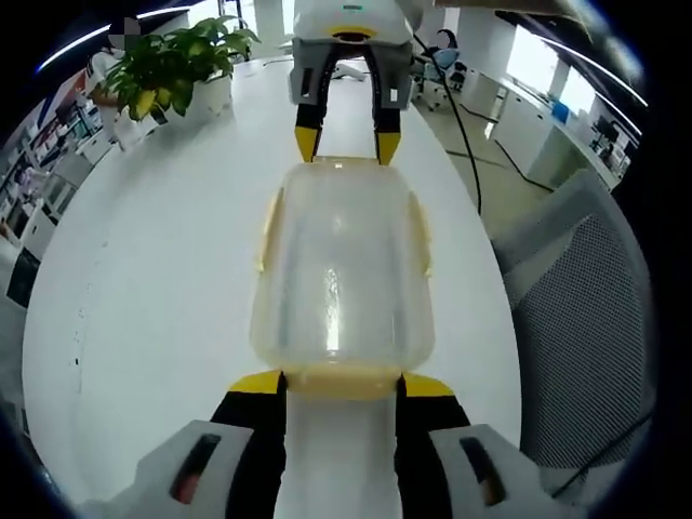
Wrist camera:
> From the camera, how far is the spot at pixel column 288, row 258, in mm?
194
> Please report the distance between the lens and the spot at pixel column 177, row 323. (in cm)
18.9
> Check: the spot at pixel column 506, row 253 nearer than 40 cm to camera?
Yep
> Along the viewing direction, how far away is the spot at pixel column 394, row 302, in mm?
179
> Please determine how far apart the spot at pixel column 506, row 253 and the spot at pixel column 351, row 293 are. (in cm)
21.5
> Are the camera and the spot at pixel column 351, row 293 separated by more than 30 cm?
Nope
